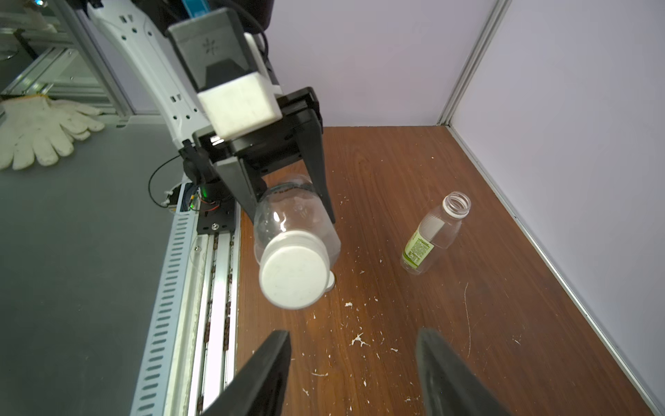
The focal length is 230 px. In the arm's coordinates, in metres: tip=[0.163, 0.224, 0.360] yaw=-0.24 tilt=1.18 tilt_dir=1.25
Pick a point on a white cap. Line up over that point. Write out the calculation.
White cap: pixel (294, 272)
Spot straight below the gripper: (301, 401)
Offset right in the picture ≈ -0.026 m
Offset up in the picture ≈ 0.037 m
Picture right, in the arm's axes = (cos(yaw), sin(yaw)) = (cos(-0.24), sin(-0.24)) = (0.971, -0.238)
Picture up, in the arm's axes = (-sin(yaw), cos(yaw)) = (0.238, 0.971)
Move = offset right * picture right + offset up * picture up = -0.026 * (0.971, -0.238) + 0.037 * (0.238, 0.971) = (-0.016, 0.042) m
Target = tip + move = (0.163, 0.224) + (-0.016, 0.042) = (0.147, 0.266) m
Length of the move = sqrt((-0.016)^2 + 0.042^2) = 0.045 m
Lined up before moving (within 0.02 m)? 0.045 >= 0.02, so no
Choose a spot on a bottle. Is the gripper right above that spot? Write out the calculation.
Bottle: pixel (435, 234)
Spot straight below the gripper: (301, 401)
Offset right in the picture ≈ 0.193 m
Offset up in the picture ≈ 0.207 m
Picture right, in the arm's axes = (cos(yaw), sin(yaw)) = (cos(-0.24), sin(-0.24)) = (0.971, -0.238)
Picture up, in the arm's axes = (-sin(yaw), cos(yaw)) = (0.238, 0.971)
Move = offset right * picture right + offset up * picture up = 0.193 * (0.971, -0.238) + 0.207 * (0.238, 0.971) = (0.237, 0.155) m
Target = tip + move = (0.163, 0.224) + (0.237, 0.155) = (0.400, 0.379) m
Length of the move = sqrt(0.237^2 + 0.155^2) = 0.283 m
Lined up (within 0.02 m)? 0.283 >= 0.02, so no
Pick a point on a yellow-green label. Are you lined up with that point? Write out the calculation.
Yellow-green label: pixel (419, 247)
Spot straight below the gripper: (301, 401)
Offset right in the picture ≈ 0.186 m
Offset up in the picture ≈ 0.209 m
Picture right, in the arm's axes = (cos(yaw), sin(yaw)) = (cos(-0.24), sin(-0.24)) = (0.971, -0.238)
Picture up, in the arm's axes = (-sin(yaw), cos(yaw)) = (0.238, 0.971)
Move = offset right * picture right + offset up * picture up = 0.186 * (0.971, -0.238) + 0.209 * (0.238, 0.971) = (0.230, 0.159) m
Target = tip + move = (0.163, 0.224) + (0.230, 0.159) = (0.393, 0.383) m
Length of the move = sqrt(0.230^2 + 0.159^2) = 0.280 m
Lined up (within 0.02 m)? 0.280 >= 0.02, so no
